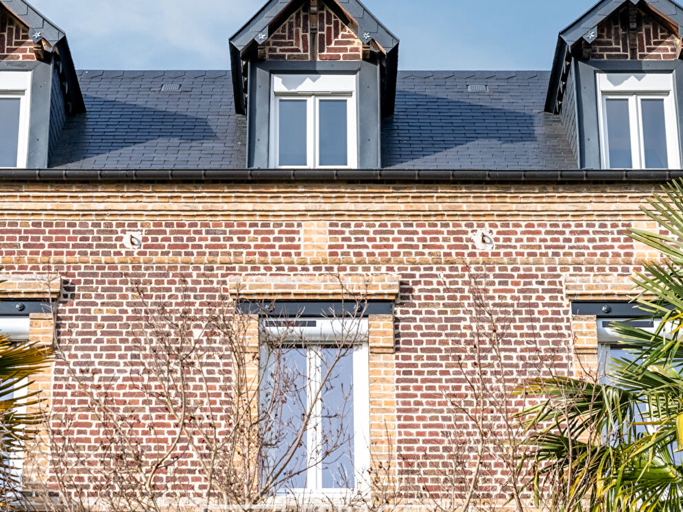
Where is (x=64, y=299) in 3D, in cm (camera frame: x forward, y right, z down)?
(1357, -293, 46)

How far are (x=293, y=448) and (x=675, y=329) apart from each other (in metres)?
3.27

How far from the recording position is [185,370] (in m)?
12.9

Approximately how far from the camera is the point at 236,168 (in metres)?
14.1

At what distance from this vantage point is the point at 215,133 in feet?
50.0

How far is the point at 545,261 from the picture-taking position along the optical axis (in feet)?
45.1

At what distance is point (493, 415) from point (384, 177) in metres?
3.08

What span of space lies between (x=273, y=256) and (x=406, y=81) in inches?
169

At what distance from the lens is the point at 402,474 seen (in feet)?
42.0

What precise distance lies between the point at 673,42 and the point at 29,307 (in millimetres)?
7874

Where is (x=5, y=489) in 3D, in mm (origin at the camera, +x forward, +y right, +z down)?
(10444, -2732, 1899)

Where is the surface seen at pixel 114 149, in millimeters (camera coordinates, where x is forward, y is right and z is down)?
(14693, -2602, -1221)

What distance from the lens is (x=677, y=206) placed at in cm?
1249

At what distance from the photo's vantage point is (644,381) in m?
10.7

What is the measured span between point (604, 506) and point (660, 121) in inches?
218

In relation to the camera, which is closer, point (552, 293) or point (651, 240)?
point (651, 240)

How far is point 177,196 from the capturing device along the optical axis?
547 inches

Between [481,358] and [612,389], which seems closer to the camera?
[612,389]

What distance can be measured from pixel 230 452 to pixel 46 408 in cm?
343

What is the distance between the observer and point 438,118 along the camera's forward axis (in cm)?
1557

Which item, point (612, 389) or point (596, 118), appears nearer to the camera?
point (612, 389)
